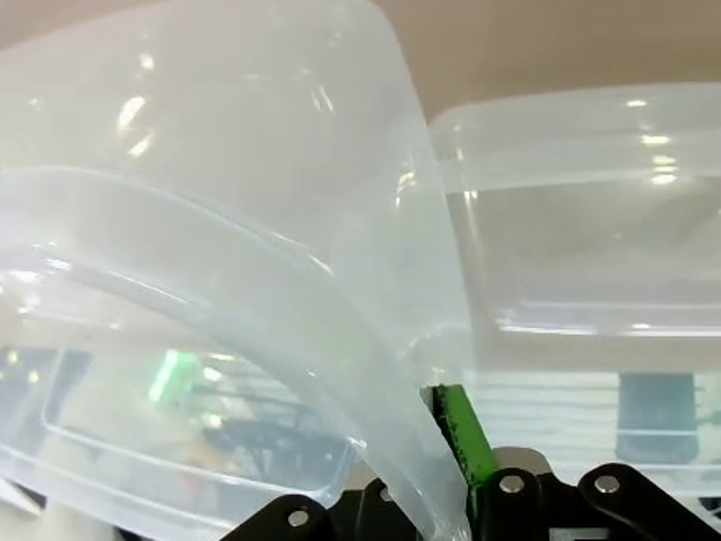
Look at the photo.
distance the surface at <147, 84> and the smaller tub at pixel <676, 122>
11.2 inches
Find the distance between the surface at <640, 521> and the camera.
3.9 inches
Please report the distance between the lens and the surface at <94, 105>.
13.7 inches
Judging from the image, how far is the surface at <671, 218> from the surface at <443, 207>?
4.8 inches
